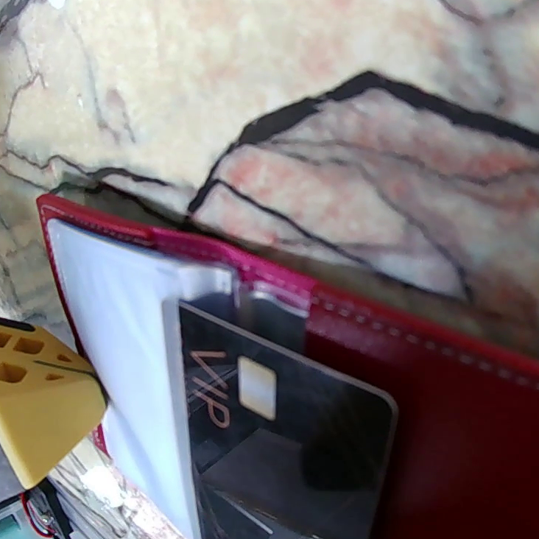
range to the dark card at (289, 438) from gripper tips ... 0.019 m
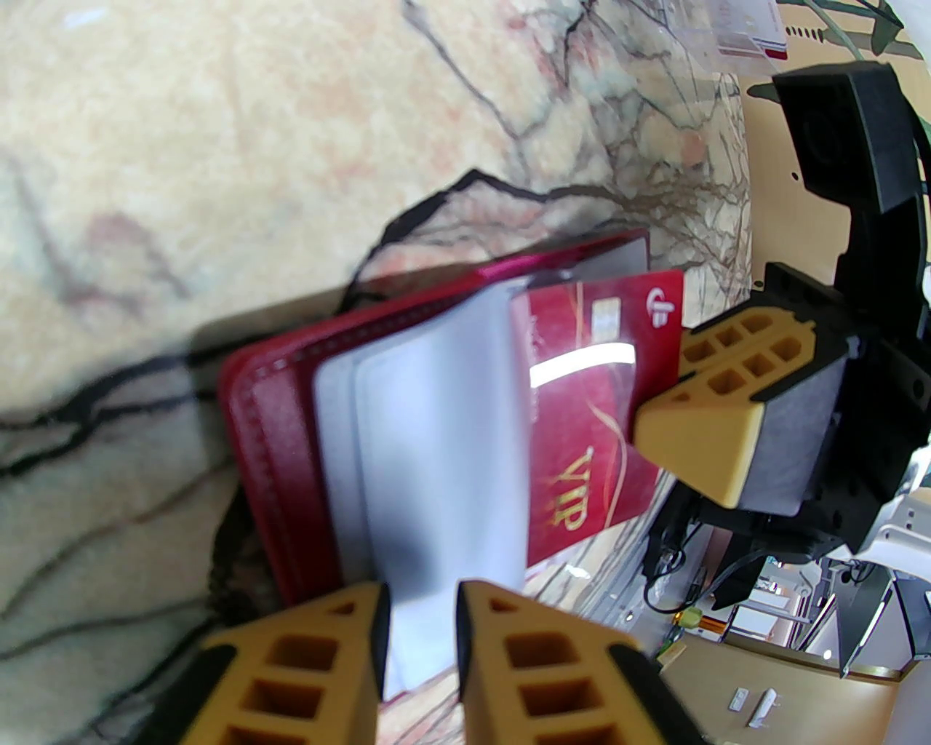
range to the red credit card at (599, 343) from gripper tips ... 0.075 m
